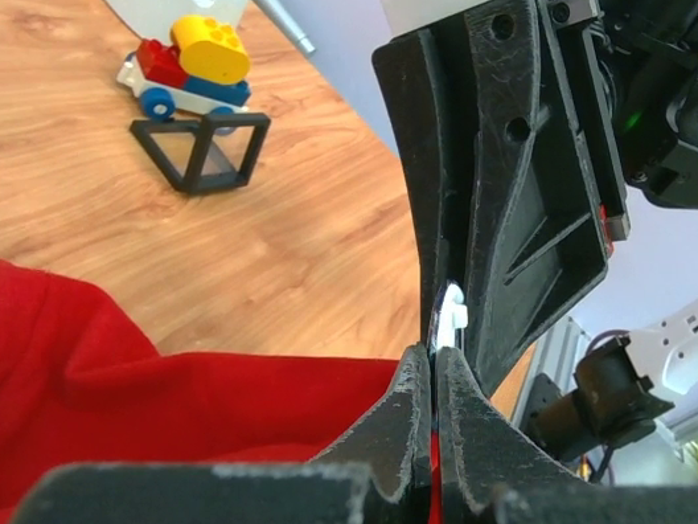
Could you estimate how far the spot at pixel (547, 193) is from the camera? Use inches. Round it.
8 inches
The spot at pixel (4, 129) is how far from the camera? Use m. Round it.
0.44 metres
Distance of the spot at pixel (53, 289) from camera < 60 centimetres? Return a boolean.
True
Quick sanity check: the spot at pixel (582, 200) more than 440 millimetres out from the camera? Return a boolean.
False
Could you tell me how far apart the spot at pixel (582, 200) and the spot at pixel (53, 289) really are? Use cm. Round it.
30 centimetres
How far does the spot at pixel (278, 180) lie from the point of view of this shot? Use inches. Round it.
24 inches
